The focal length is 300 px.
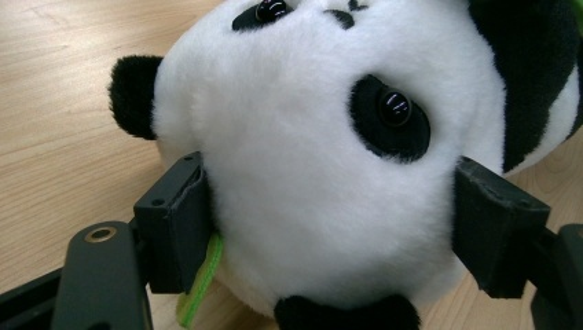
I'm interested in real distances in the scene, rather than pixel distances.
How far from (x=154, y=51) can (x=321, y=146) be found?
0.184m

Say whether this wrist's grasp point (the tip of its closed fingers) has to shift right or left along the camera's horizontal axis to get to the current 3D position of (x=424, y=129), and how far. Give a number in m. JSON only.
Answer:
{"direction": "right", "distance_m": 0.026}

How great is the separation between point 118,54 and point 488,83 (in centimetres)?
21.2

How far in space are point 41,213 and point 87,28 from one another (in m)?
0.145

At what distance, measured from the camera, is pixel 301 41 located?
90 millimetres

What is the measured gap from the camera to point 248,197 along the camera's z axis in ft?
0.272

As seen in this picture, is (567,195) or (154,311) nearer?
(154,311)

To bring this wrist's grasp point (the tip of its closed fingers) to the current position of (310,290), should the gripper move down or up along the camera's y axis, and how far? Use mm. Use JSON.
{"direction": "down", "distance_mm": 27}

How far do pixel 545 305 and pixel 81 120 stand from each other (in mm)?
201

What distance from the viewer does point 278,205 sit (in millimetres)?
79

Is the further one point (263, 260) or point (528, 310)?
point (528, 310)

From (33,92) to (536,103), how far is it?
237mm

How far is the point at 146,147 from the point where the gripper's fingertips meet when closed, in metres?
0.101

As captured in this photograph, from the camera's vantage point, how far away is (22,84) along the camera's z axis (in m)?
0.165

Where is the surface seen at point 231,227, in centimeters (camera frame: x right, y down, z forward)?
(-1.7, 1.9, 8.8)

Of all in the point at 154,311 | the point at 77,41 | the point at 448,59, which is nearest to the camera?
the point at 448,59

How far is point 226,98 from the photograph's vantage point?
0.277 feet

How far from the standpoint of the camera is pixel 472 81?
0.094m

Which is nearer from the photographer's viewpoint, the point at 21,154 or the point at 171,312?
the point at 171,312

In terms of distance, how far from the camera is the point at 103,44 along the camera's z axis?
0.659ft

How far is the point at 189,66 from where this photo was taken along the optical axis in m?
0.094

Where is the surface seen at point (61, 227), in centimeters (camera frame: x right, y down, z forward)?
(-9.7, 2.7, 12.6)

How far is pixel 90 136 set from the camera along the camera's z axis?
0.156m

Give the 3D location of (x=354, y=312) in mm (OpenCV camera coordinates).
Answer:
(17, 39, 77)

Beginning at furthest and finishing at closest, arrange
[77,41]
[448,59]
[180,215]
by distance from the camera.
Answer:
[77,41] > [448,59] > [180,215]

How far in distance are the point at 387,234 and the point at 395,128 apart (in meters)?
0.030

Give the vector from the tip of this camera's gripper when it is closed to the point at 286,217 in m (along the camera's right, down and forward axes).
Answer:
(-0.012, 0.007, -0.035)
